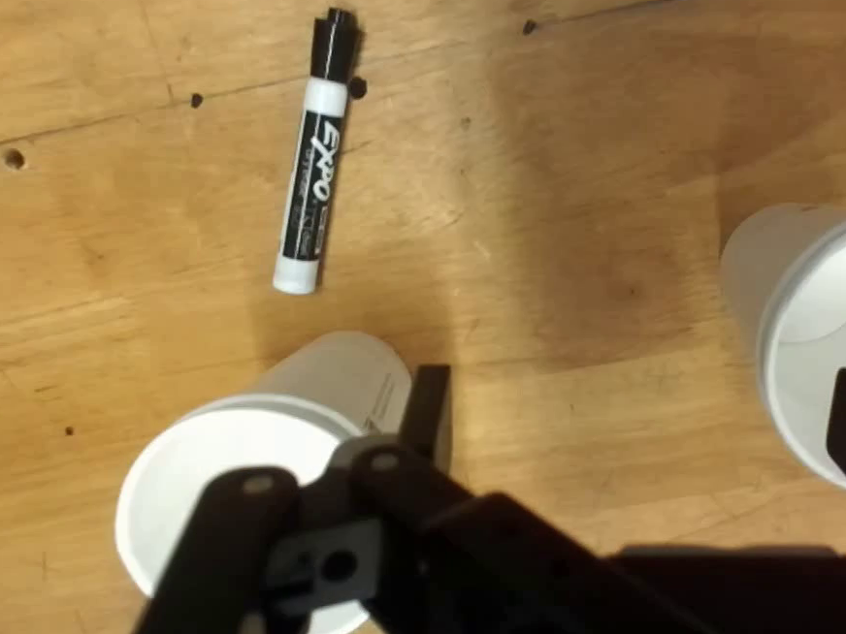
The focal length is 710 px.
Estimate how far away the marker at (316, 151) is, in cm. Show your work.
True size ~ 12.0 cm
Edge pixels: (294, 294), (340, 9)
Size in pixels = sqrt((340 - 294)**2 + (294 - 9)**2) = 289 px
Distance = focal length * true size / size in pixels = 710 * 12.0 / 289 = 29.5 cm
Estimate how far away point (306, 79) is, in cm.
30.4
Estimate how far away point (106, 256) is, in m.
0.329
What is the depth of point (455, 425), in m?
0.345
